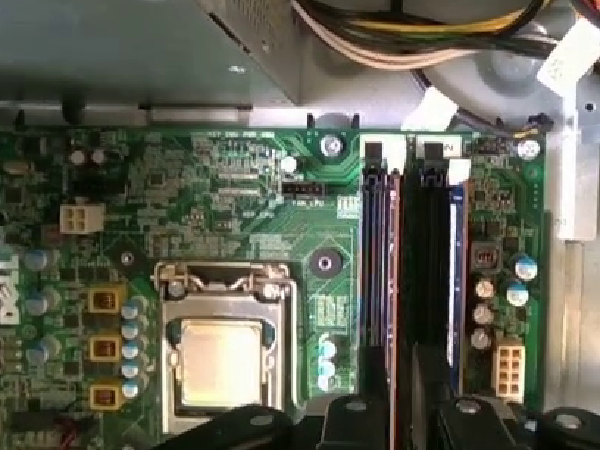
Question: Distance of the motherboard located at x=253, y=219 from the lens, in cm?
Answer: 22.0

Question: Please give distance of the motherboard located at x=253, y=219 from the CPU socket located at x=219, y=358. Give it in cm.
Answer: 5.3

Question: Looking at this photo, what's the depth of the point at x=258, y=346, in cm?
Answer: 21.9

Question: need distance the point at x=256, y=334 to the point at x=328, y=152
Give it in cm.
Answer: 7.2

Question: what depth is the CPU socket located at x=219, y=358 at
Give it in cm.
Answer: 22.1

